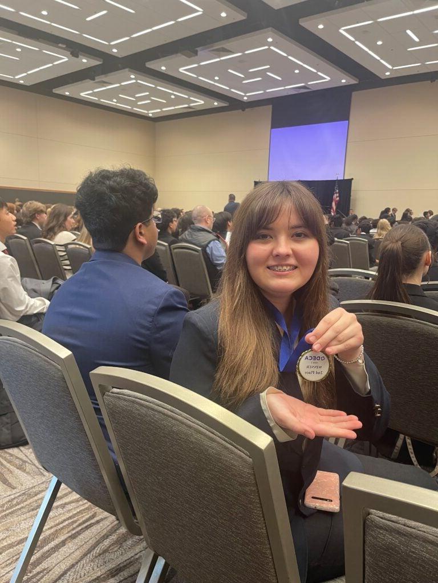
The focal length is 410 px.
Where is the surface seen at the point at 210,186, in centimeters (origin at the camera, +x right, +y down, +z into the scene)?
(-33, -397, 1562)

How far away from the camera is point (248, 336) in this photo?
97cm

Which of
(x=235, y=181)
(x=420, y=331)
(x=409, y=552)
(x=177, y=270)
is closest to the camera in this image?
(x=409, y=552)

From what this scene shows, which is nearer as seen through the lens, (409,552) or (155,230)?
(409,552)

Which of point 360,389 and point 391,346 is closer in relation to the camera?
point 360,389

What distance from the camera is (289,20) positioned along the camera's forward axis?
26.2ft

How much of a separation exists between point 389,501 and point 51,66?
1247 cm

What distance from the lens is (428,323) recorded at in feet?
4.04

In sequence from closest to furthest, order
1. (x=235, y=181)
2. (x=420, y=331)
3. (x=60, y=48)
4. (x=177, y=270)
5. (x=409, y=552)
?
(x=409, y=552), (x=420, y=331), (x=177, y=270), (x=60, y=48), (x=235, y=181)

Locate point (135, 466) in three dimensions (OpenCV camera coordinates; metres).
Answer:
(-0.16, 0.33, 0.77)

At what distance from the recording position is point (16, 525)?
1.58 metres

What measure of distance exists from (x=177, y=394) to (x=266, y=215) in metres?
0.56

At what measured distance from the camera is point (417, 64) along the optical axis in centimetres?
929

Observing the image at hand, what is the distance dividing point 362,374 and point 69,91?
14.3 m

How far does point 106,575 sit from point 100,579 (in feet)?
0.08

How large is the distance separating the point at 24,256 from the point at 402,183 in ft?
34.2

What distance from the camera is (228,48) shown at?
8430 mm

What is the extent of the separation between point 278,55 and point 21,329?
31.2 feet

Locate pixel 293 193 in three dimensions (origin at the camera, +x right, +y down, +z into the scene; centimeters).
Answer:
(19, -24, 103)

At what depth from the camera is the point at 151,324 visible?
45.8 inches

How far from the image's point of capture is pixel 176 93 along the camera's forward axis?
12.1 metres

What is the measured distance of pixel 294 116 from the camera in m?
12.8

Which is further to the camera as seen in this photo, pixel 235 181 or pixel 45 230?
pixel 235 181
